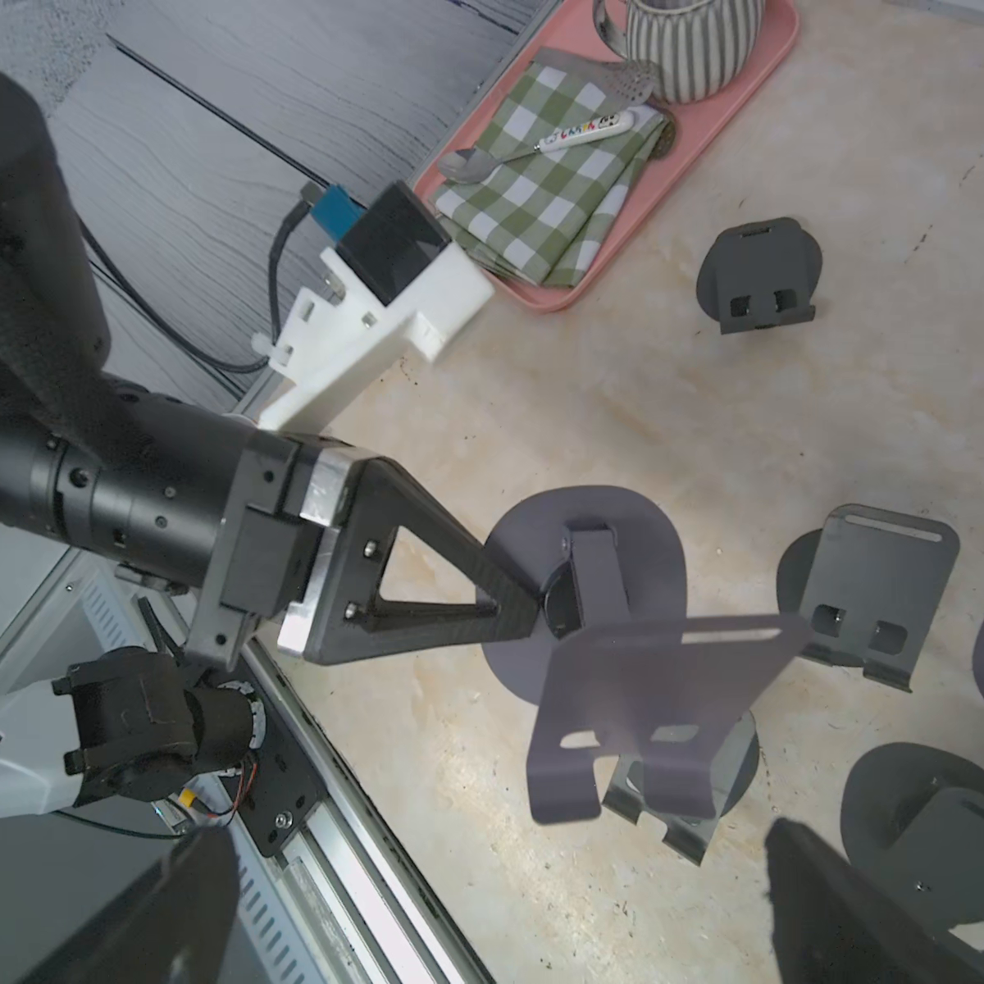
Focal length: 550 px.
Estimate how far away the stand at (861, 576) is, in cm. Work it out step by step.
Actual size ≈ 8.4 cm
Opposite edges: (831, 664), (884, 510)
Size in pixels = sqrt((884 - 831)^2 + (664 - 510)^2) = 163 px
Depth = focal length * actual size / size in pixels = 550 * 8.4 / 163 = 28.3 cm
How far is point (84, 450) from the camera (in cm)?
16.6
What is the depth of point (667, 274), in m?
0.44
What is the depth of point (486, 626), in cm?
19.9
